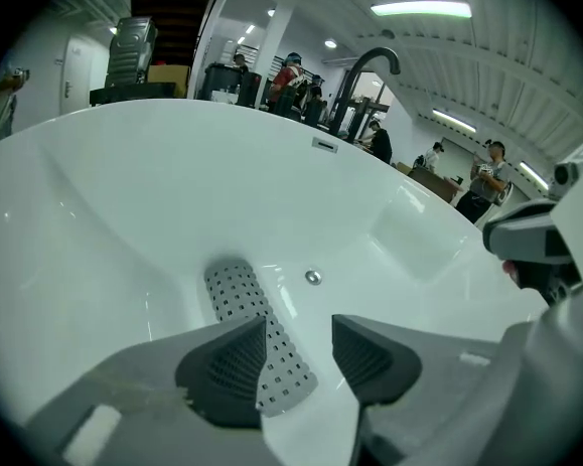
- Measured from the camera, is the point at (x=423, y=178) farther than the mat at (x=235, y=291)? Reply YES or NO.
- YES.
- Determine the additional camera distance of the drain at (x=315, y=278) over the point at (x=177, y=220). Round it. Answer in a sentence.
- Taking the point at (x=177, y=220) as the reference, the drain at (x=315, y=278) is farther away by 0.26 meters.
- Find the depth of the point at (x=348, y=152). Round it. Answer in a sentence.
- The point at (x=348, y=152) is at a depth of 0.49 meters.
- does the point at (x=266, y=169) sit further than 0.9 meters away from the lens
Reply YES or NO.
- NO.
